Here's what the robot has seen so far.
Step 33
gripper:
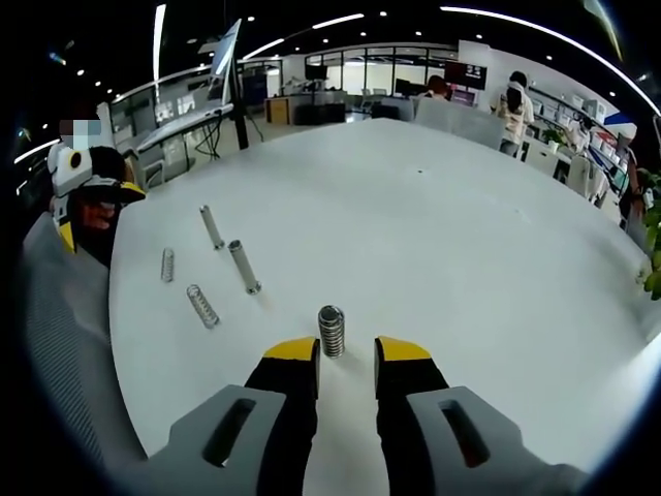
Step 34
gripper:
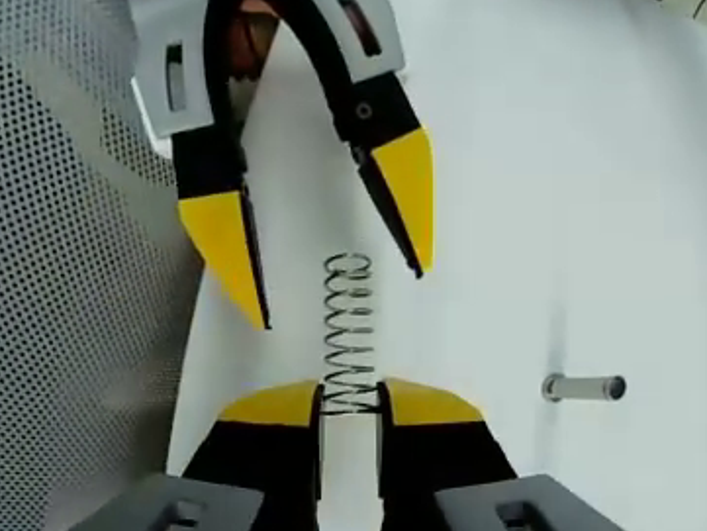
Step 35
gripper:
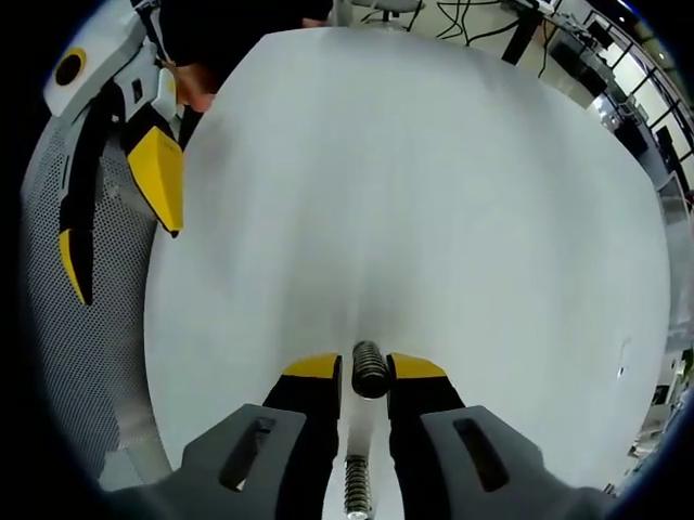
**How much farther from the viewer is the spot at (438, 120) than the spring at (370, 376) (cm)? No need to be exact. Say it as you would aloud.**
Eight centimetres

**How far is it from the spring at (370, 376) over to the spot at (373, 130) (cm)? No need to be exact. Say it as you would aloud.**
Seventeen centimetres

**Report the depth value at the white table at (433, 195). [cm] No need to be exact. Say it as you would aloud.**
Fifteen centimetres

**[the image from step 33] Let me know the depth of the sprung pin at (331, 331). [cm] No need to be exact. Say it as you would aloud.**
Twelve centimetres

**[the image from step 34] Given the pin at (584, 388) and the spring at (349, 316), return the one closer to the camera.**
The pin

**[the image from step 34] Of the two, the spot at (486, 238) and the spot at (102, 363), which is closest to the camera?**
The spot at (102, 363)

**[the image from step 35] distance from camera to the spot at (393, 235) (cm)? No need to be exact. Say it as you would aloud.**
Fifteen centimetres

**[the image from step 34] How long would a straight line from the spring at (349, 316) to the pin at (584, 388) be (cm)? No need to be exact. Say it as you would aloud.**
Twelve centimetres

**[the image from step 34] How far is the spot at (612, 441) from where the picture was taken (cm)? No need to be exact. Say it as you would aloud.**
Twenty centimetres

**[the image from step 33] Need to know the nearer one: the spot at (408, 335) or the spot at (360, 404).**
The spot at (360, 404)

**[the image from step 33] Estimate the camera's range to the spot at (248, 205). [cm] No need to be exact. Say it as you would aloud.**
Thirty-two centimetres

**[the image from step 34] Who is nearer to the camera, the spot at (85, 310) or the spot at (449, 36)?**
The spot at (85, 310)

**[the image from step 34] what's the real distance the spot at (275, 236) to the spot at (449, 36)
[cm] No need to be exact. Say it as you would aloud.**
Twenty centimetres

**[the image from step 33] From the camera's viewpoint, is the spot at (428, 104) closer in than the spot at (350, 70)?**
Yes

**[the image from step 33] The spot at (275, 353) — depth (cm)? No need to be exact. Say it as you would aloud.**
Nine centimetres

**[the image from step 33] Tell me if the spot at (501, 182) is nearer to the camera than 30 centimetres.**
No

